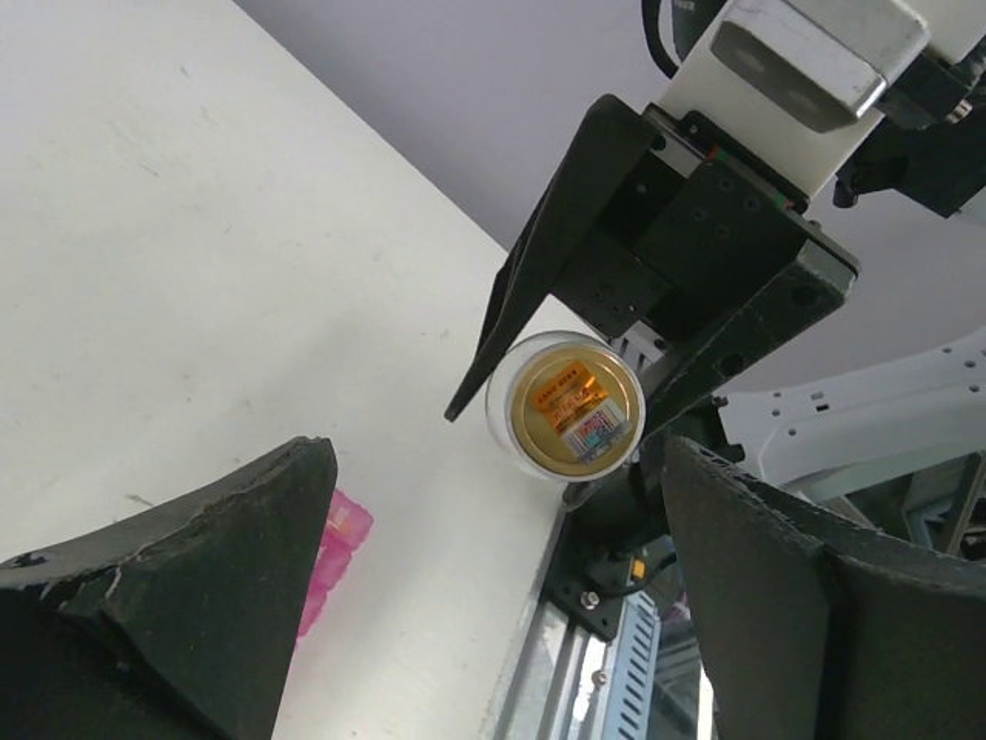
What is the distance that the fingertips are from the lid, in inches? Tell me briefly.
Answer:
The lid lies roughly 1.3 inches from the fingertips.
